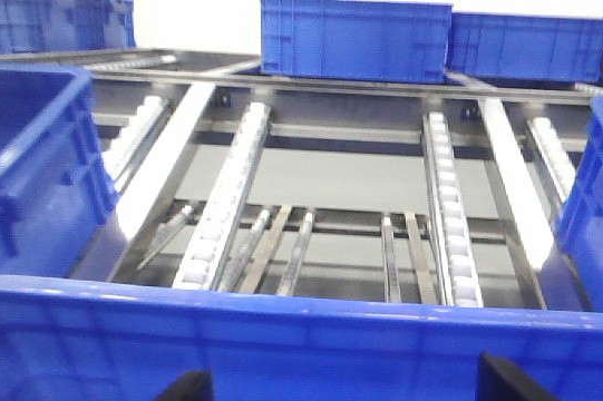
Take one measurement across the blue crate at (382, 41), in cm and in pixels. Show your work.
Real span ≈ 42.6 cm
Edges: (262, 36), (445, 44)
Apparent span = sqrt((445 - 262)^2 + (44 - 36)^2) = 183 px
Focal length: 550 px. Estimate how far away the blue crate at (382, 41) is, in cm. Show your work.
Depth = focal length * real span / apparent span = 550 * 42.6 / 183 = 128.0 cm
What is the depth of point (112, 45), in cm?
167.1
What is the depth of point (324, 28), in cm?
126.6
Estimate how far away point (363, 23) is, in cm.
126.2
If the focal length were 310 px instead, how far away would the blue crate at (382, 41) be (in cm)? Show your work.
Depth = focal length * real span / apparent span = 310 * 42.6 / 183 = 72.2 cm
